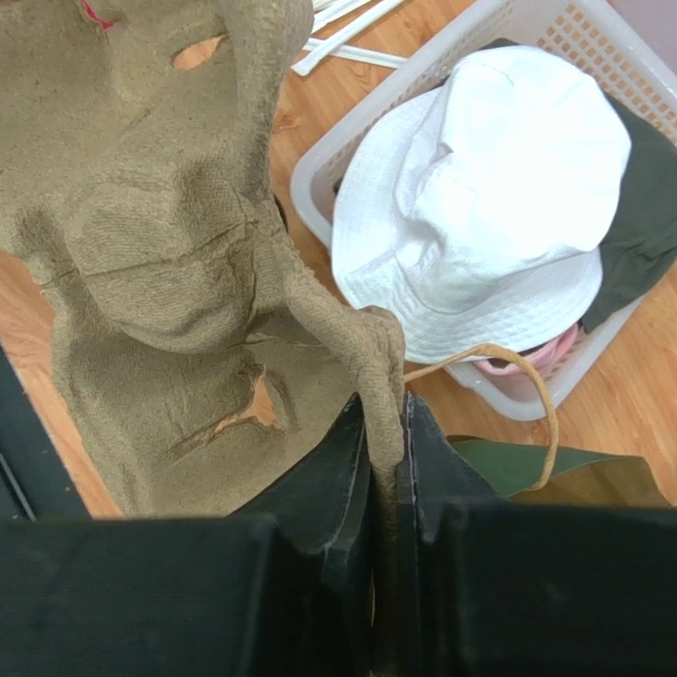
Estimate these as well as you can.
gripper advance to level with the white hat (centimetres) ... 21.3
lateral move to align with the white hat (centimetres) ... right 5.6
